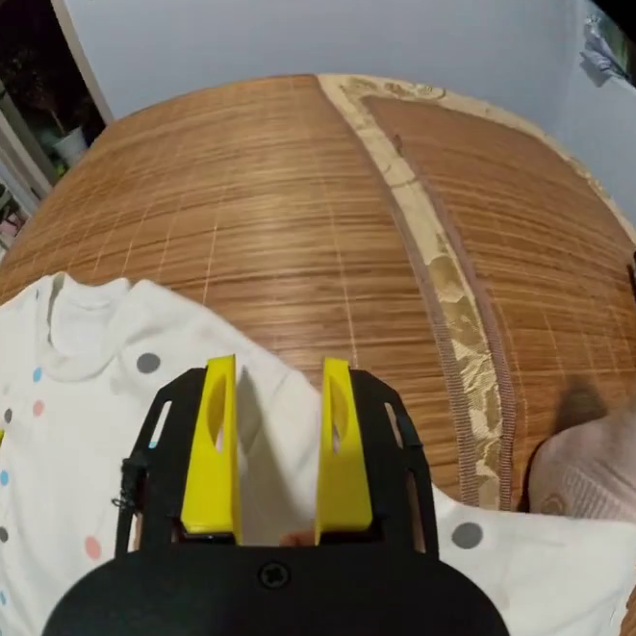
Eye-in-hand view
In this picture, how far from the camera is pixel (224, 136) in centimeters? Round it. Say it as you would aloud. fifty-four centimetres
In this picture, how far from the camera is pixel (61, 290) in centimeters? Round it. Say it as you would aloud. thirty centimetres
In this picture, how far from the camera is pixel (209, 151) in centimeters? Round it. Say it as you would aloud. fifty centimetres
In this picture, how far from the camera is pixel (110, 455) in centimeters? Round it. Say it as you would aloud. eighteen centimetres
In this picture, how far from the camera is pixel (415, 151) in centimeters? Round it. Say it as you would aloud. forty-eight centimetres
